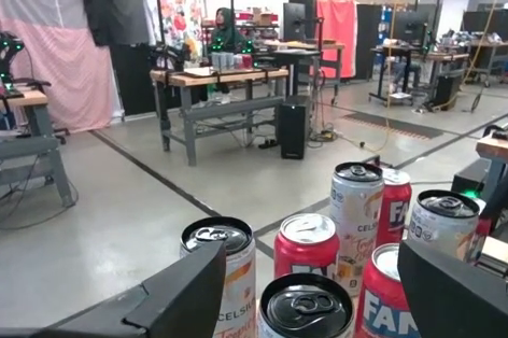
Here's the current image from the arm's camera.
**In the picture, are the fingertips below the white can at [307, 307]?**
No.

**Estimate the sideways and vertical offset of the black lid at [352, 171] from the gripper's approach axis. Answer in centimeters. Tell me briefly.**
It's 6.3 centimeters right and 4.9 centimeters down.

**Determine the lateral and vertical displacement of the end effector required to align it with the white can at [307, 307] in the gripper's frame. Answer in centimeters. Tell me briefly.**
It's 0.3 centimeters right and 7.2 centimeters down.

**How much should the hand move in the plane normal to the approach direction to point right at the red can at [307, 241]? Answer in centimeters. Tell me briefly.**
Go 1.0 centimeters right and 9.3 centimeters down.

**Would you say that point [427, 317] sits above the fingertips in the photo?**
No.

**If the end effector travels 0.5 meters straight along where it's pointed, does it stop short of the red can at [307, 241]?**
no

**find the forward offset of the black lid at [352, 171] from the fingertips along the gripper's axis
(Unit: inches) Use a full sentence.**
Measured along the approach axis, the fingertips are short of the black lid at [352, 171] by 10.7 inches.

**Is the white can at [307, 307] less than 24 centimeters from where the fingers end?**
yes

